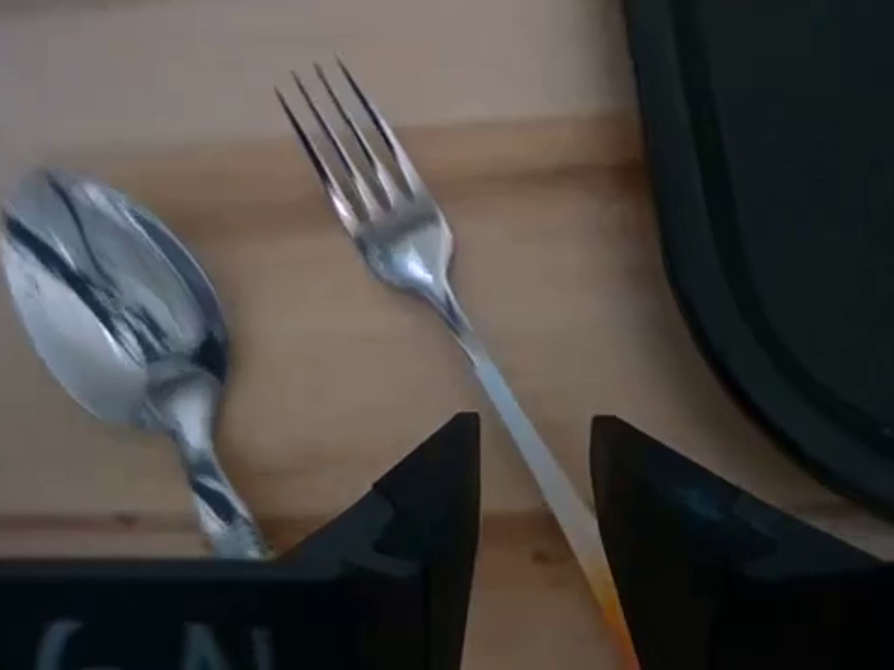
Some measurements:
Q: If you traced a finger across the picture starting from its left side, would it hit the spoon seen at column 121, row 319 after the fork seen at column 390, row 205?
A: No
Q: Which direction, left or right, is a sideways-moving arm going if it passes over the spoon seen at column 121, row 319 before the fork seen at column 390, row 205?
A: Right
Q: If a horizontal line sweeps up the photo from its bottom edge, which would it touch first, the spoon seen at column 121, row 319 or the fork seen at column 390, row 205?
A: The spoon
